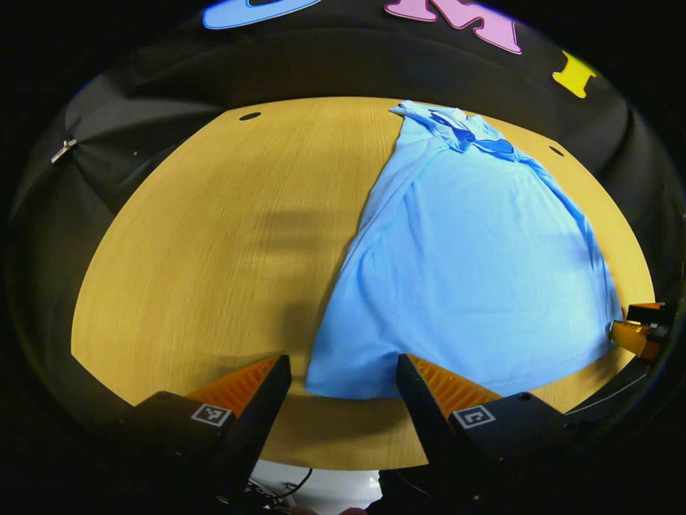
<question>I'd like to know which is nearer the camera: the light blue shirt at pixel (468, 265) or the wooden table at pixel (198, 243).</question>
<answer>the light blue shirt</answer>
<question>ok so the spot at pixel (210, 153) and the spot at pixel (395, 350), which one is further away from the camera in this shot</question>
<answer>the spot at pixel (210, 153)</answer>
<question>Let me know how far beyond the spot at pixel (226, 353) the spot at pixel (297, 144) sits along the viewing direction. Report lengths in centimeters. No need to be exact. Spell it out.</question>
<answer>sixteen centimetres</answer>
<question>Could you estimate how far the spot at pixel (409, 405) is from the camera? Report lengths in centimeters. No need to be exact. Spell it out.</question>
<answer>ten centimetres</answer>
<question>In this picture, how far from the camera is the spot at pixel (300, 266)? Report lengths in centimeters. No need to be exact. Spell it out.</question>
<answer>eighteen centimetres</answer>
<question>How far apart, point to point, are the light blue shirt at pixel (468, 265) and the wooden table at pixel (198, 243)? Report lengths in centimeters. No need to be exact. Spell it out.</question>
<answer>twenty-six centimetres</answer>
